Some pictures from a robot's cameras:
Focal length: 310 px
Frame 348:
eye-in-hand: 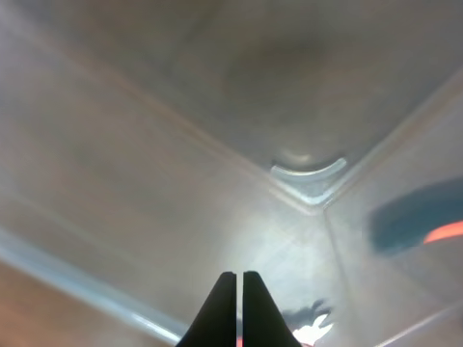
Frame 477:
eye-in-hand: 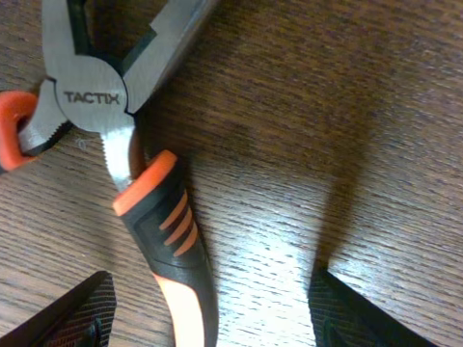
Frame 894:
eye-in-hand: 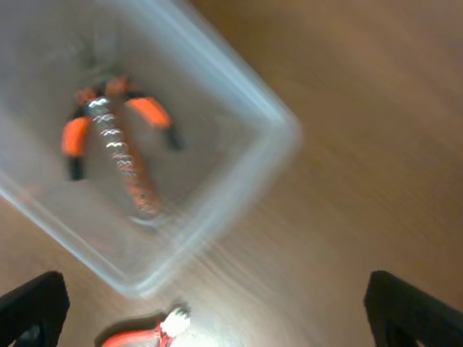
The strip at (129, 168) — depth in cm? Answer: 32.3 cm
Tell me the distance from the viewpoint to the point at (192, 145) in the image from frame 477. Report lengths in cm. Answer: 8.3 cm
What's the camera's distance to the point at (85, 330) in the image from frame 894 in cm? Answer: 33.2 cm
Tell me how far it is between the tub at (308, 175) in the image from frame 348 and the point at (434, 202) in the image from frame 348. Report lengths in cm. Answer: 7.2 cm
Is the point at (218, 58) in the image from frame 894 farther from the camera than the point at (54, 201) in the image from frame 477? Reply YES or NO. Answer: YES
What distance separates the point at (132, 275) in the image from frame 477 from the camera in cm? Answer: 10.2 cm
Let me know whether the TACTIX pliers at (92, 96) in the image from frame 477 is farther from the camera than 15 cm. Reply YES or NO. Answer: NO
